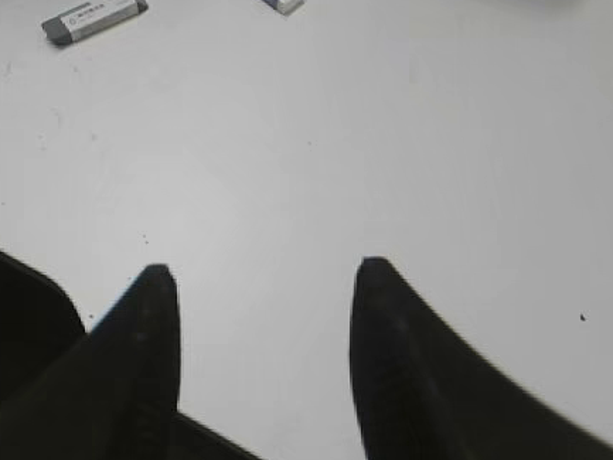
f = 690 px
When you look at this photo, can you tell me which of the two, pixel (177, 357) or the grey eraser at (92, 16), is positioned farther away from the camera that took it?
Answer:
My answer is the grey eraser at (92, 16).
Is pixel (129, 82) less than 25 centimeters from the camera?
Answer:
no
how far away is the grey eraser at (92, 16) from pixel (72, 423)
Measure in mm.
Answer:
Approximately 372 millimeters.
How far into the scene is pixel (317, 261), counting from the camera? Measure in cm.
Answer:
Roughly 35.7 centimeters.
